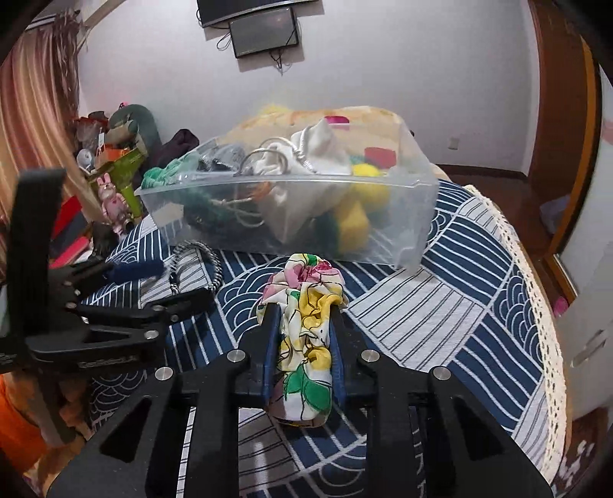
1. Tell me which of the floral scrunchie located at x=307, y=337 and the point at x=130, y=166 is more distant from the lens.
point at x=130, y=166
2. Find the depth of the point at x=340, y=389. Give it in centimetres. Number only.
6.7
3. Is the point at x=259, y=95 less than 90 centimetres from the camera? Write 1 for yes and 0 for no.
0
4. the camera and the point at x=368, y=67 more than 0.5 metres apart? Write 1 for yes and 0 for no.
1
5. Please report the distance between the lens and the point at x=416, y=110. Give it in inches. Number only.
48.2
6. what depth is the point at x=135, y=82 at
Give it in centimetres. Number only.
109.5
